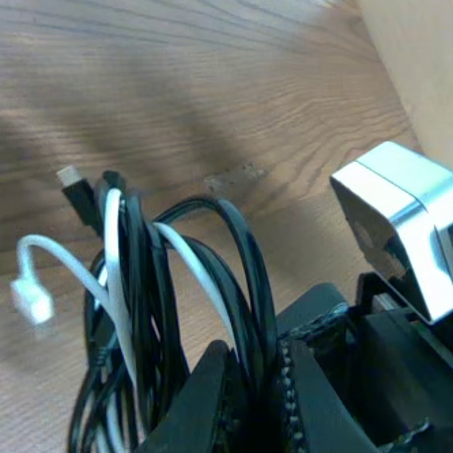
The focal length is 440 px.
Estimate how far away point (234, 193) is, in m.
0.43
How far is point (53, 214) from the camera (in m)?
0.30
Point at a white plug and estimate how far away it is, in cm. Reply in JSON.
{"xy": [30, 295], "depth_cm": 26.8}
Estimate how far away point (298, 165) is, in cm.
51.6
